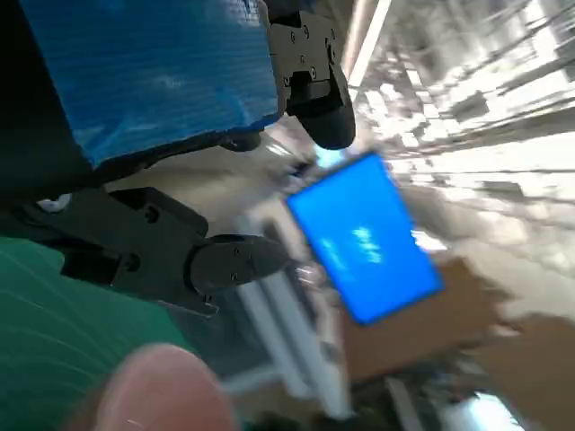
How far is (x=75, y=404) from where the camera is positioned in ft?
1.03

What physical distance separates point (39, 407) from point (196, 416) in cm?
13.1

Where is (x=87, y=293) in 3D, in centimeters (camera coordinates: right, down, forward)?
(-22.0, 8.3, 38.6)

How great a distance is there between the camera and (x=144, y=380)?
0.29 metres

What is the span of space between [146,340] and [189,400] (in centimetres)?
14.9

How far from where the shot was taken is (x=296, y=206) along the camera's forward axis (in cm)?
177.5

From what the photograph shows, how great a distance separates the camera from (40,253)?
1.136 feet

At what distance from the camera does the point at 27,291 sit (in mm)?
314

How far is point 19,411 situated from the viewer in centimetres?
26.7

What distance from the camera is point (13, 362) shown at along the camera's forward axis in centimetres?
27.7

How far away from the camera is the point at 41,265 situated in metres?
0.34

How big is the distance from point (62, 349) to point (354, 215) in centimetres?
155.4

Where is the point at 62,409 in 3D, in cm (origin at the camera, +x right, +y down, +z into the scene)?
(-19.3, 16.6, 30.1)

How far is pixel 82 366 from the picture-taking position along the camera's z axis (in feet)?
1.11

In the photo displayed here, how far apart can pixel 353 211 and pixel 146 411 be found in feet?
5.08

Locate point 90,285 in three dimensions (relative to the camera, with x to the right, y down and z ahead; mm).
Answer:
(-222, 77, 396)
